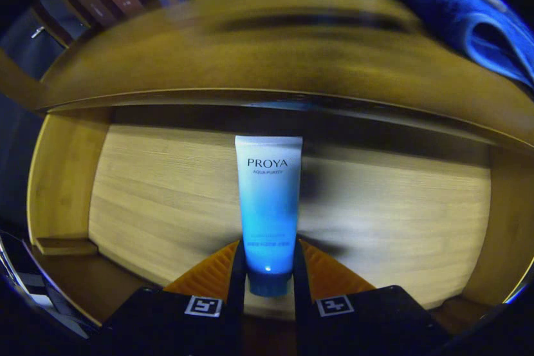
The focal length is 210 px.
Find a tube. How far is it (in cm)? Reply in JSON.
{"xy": [267, 153], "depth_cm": 10.6}
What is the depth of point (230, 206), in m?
0.181
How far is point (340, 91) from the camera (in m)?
0.059
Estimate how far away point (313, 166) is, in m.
0.177
